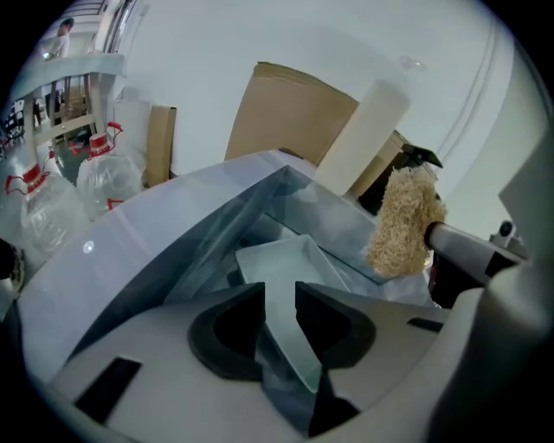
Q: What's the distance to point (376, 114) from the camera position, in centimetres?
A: 13.7 cm.
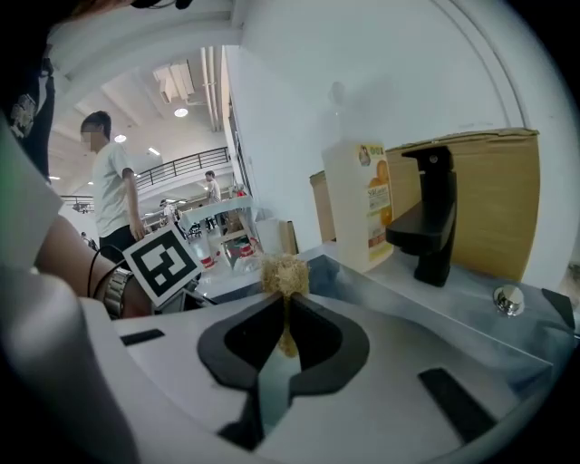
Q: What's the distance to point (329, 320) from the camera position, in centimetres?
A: 6.2 cm.
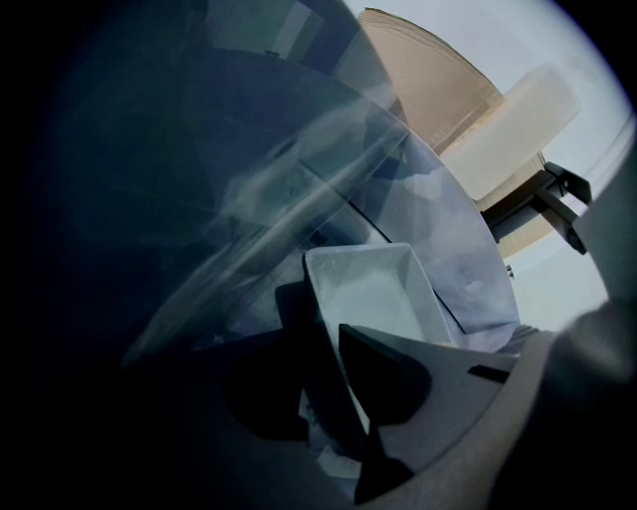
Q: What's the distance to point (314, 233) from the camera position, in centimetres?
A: 16.6 cm.
